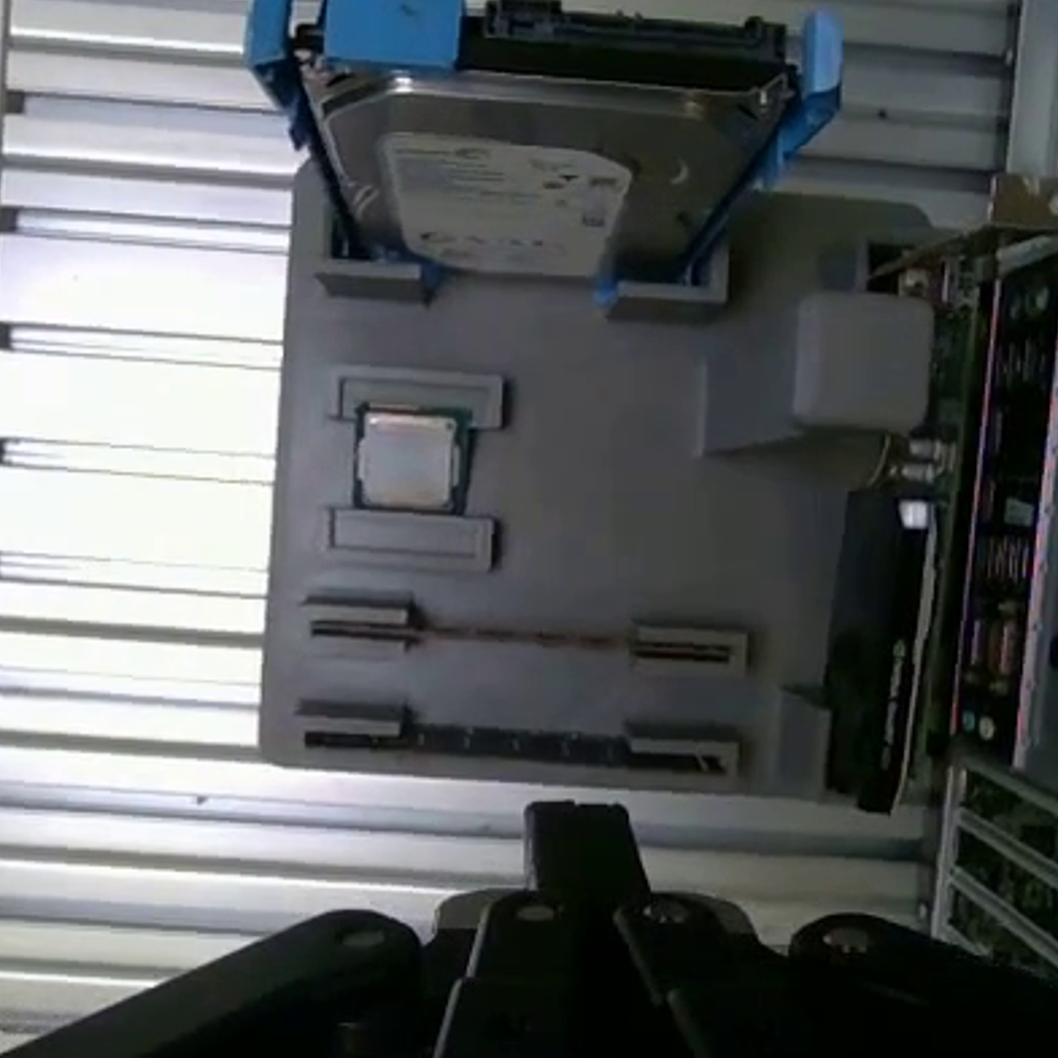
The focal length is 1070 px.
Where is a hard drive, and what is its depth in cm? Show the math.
Pixel: (500, 174)
Edges: (275, 102), (785, 158)
Span in the image = √((785 - 275)² + (158 - 102)²) = 513 px
Physical span ≈ 11.1 cm
Distance from the camera = focal length · physical span / span in the image = 1070 · 11.1 / 513 = 23.2 cm
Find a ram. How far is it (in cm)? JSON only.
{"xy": [500, 740], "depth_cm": 36.1}
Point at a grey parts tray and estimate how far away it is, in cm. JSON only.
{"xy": [557, 468], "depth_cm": 35.8}
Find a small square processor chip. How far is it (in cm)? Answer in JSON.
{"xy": [414, 457], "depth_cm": 34.9}
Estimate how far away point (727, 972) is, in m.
0.100
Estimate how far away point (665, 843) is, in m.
0.374
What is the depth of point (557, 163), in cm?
24.6
